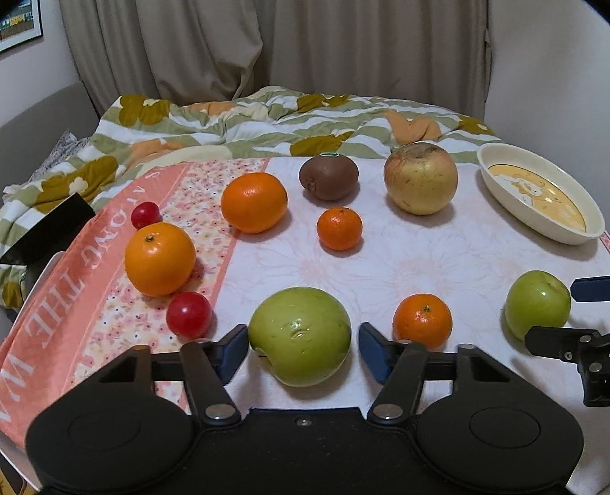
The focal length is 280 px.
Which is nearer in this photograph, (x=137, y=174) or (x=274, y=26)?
(x=137, y=174)

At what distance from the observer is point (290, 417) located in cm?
6.2

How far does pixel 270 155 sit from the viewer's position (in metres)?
0.723

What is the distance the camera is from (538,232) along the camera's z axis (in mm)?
236

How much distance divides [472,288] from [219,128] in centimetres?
92.7

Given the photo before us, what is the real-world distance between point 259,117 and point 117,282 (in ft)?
3.026

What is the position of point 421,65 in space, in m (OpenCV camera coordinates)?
(0.583, -1.006, 1.079)

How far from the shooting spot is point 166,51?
95.4 cm

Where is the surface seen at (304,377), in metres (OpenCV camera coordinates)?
(0.000, 0.056, 0.135)

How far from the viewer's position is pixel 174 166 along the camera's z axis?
1.156ft

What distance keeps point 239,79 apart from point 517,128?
128.0cm

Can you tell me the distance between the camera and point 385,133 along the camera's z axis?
73.8 centimetres

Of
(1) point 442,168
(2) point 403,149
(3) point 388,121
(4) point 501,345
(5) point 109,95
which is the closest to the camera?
(4) point 501,345

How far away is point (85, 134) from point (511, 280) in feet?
5.830

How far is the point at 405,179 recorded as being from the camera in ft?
0.745

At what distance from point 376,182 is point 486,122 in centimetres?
130.0

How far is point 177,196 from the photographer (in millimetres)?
308

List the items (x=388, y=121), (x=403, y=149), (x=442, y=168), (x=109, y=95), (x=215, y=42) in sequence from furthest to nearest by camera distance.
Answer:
(x=109, y=95) > (x=215, y=42) > (x=388, y=121) > (x=403, y=149) > (x=442, y=168)

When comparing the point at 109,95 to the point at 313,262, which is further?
the point at 109,95

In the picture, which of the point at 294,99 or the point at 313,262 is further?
the point at 294,99

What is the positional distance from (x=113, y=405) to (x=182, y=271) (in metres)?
0.152

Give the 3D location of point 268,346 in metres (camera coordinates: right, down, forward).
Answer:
(-0.018, 0.040, 0.136)

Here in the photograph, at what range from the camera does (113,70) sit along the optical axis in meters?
0.989
